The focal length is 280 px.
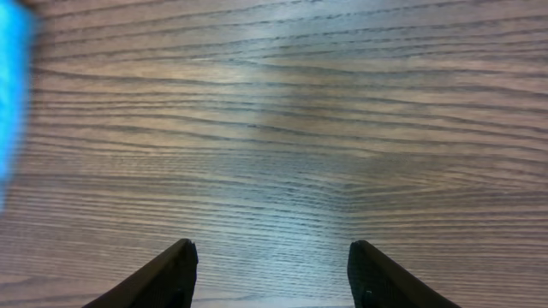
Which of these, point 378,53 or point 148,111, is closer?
point 378,53

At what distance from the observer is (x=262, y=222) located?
0.183 metres

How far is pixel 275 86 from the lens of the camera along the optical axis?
0.514 ft

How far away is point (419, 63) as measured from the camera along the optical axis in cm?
14.5

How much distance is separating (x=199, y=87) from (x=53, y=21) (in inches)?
3.66

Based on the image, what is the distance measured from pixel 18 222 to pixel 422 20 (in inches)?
11.80

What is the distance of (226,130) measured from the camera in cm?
16.7

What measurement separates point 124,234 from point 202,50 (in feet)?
0.465

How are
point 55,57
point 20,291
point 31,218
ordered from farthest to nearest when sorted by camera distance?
point 20,291, point 31,218, point 55,57

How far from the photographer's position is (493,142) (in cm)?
15.2

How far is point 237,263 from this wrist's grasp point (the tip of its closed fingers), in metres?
0.112

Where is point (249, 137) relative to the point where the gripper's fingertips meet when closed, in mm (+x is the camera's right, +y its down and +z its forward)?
(-13, -44, 72)

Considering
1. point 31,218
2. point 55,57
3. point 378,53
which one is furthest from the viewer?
point 31,218

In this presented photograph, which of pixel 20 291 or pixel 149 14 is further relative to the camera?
pixel 20 291

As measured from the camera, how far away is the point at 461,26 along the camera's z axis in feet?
0.452

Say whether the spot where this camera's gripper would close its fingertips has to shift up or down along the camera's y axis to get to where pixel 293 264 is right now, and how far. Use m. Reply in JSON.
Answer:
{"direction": "down", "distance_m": 0.042}

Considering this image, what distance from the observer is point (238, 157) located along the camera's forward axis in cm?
17.1

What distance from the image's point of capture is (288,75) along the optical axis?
6.06 inches

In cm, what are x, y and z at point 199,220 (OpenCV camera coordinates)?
(-4.9, 4.6, 18.8)

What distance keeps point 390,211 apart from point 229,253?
110 millimetres

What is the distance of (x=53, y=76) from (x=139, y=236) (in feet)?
0.386

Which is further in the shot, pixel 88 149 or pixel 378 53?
pixel 88 149

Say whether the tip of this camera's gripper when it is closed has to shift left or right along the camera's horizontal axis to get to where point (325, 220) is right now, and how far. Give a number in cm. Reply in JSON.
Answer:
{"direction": "right", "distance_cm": 3.5}

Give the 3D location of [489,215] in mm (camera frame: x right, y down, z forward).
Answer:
(130, 37, 165)

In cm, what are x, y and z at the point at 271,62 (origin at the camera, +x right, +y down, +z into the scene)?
(0.0, -5.0, 15.3)

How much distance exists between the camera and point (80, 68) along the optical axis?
0.166m

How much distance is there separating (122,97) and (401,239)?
19.5 cm
